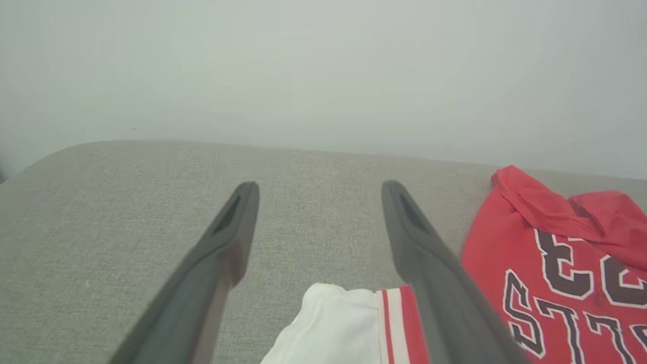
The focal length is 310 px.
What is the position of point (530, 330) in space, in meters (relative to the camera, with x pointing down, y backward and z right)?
(0.107, -0.218, 0.147)

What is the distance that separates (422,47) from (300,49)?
212 millimetres

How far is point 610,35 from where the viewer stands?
19.99 inches

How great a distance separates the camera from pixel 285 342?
0.212m

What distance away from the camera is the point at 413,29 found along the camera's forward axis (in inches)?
20.07

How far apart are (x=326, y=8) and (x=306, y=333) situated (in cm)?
47.8

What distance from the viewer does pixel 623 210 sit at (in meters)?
0.299

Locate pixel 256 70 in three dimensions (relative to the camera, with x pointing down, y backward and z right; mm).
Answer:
(-200, -553, -121)

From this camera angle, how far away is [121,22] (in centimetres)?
51.0

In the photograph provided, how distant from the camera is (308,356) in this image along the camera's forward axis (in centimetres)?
20.4

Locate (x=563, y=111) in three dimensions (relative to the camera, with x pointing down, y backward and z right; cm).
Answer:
(-13.9, -58.6, 47.2)

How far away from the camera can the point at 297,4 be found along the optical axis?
19.40 inches

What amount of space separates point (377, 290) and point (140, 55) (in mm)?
562

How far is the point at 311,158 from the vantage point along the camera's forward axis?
1.433ft

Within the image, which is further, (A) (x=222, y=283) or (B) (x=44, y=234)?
(B) (x=44, y=234)

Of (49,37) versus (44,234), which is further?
(49,37)

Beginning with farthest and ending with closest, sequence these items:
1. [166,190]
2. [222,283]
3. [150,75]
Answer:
[150,75], [166,190], [222,283]

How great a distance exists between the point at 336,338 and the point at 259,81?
472 millimetres

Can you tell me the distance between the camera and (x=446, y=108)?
58.7 cm

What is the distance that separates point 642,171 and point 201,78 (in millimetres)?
968

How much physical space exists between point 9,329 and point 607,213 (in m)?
0.502

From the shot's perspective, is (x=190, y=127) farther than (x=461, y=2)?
Yes

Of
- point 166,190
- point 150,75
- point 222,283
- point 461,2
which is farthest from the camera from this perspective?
point 150,75
